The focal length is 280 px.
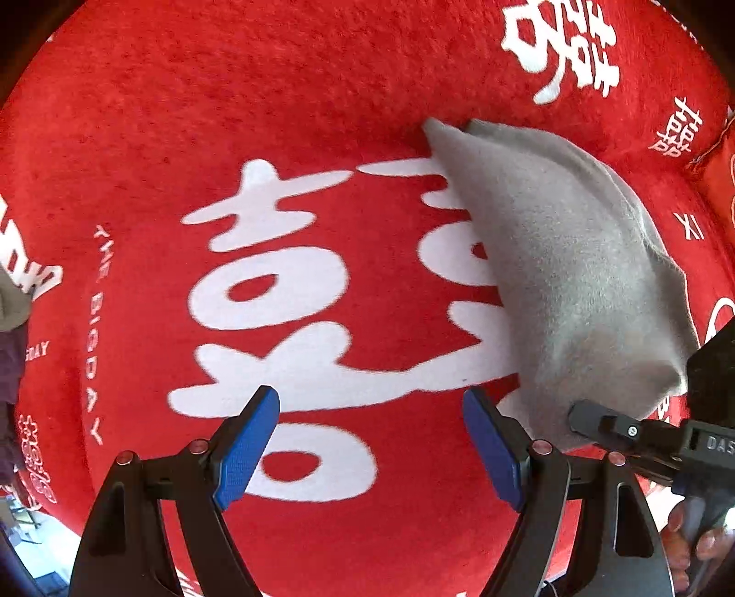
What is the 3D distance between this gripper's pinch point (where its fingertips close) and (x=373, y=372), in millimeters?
56

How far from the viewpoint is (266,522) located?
0.524ft

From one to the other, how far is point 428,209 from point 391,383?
0.147 metres

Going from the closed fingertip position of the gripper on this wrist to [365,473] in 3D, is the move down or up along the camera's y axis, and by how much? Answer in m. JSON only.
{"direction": "down", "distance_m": 0.073}

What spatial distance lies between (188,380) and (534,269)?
11.04 inches

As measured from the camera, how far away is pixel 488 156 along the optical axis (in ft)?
0.639

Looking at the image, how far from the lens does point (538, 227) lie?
0.159 metres

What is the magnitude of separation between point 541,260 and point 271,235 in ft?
0.704

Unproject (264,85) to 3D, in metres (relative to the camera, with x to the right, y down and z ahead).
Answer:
(-0.087, -0.201, 0.177)

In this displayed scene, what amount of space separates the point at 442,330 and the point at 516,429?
4.58 inches

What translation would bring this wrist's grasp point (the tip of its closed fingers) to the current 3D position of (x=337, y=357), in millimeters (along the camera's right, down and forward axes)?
(-17, -3, 60)

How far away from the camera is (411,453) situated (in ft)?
0.548

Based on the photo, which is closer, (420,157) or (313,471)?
(313,471)

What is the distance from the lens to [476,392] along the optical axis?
10.5 cm

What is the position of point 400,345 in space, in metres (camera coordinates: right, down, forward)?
(0.026, 0.023, 0.190)

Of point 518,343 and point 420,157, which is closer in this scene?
point 518,343

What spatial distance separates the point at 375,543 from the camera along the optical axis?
0.148 metres

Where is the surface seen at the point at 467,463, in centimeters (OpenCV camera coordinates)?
(7.2, 10.4, 16.2)

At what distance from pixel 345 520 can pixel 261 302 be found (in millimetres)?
178

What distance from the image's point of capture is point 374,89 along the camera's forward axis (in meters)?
0.204

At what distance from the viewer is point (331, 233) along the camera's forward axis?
225mm

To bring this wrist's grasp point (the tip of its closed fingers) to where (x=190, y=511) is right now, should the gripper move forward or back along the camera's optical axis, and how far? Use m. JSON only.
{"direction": "back", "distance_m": 0.086}

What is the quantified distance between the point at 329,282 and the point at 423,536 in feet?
0.670

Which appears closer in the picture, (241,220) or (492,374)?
(492,374)

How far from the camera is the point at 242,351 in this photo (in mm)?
202
